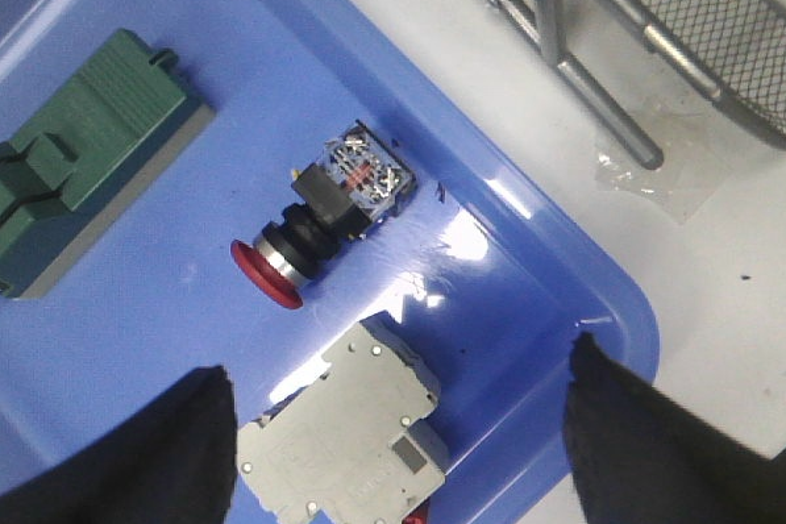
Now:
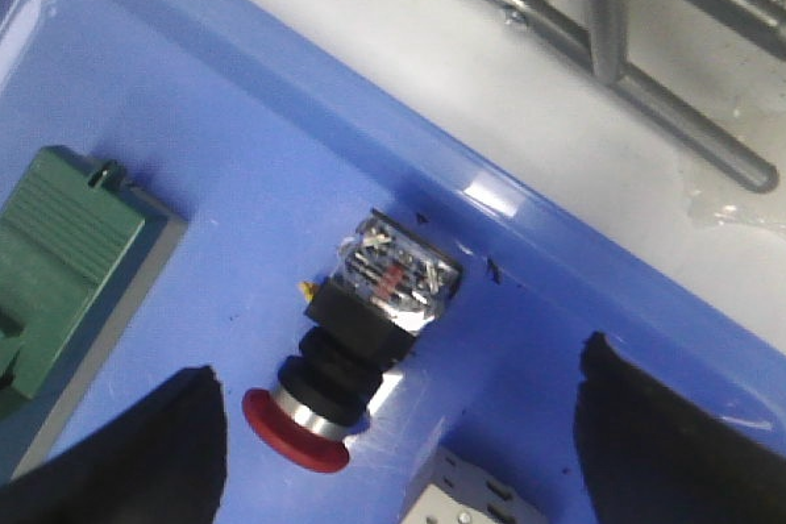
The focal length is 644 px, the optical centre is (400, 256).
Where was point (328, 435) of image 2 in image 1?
[292, 279]
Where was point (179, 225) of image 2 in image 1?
[209, 112]
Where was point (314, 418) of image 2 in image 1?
[284, 264]
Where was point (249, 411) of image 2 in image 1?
[235, 251]
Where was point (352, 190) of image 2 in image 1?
[346, 111]
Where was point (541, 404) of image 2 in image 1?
[456, 299]
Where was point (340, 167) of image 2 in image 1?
[341, 92]
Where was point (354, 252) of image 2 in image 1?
[337, 148]
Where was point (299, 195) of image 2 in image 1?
[305, 107]
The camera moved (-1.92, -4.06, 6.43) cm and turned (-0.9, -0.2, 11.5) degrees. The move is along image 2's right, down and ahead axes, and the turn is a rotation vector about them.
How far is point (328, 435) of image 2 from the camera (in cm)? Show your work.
In image 1: (292, 279)
Lens distortion: small
With the camera's turn undone = (292, 279) rotated by (0.9, 0.2, -11.5) degrees = (300, 290)
Shift in y = 290 - 435 = -145 px
Pixels from centre = 290 - 256 = 34 px
Depth = (focal length * move down - pixels from centre * move ahead) / shift = (644 * (-4.06) - 34 * 6.43) / (-145) = (-2614.64 - 218.62) / (-145) = -2833.26 / (-145) = 19.5 cm
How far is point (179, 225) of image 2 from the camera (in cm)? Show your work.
In image 1: (209, 112)
Lens distortion: small
With the camera's turn undone = (209, 112) rotated by (0.9, 0.2, -11.5) degrees = (185, 142)
Shift in y = 142 - 225 = -83 px
Pixels from centre = 142 - 256 = -114 px
Depth = (focal length * move down - pixels from centre * move ahead) / shift = (644 * (-4.06) - (-114) * 6.43) / (-83) = (-2614.64 - (-733.02)) / (-83) = -1881.62 / (-83) = 22.7 cm
